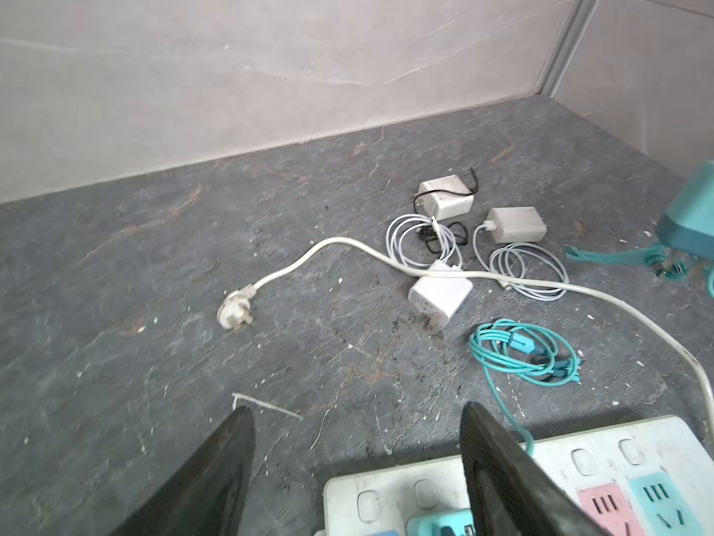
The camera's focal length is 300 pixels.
If sunlight bounced off a mirror at the white power strip and landed on the white charger located at x=437, y=295, which way in the frame would the reflected light travel, left or right?
Answer:
left
If this shot were displayed unmirrored, unlike a selfie preview, is the white charger located at x=437, y=295 on the left or right of the white power strip?
Answer:
left
If a sensor reports each object's distance from the lens in meters, which reading would be lower, the teal charger located at x=702, y=228 or the white charger located at x=437, y=295?
Answer:
the teal charger
In 'the teal charger located at x=702, y=228 is ___ the camera than the white charger located at x=437, y=295', which phrase, closer to or farther from, would make the sentence wrong?
Answer:
farther from
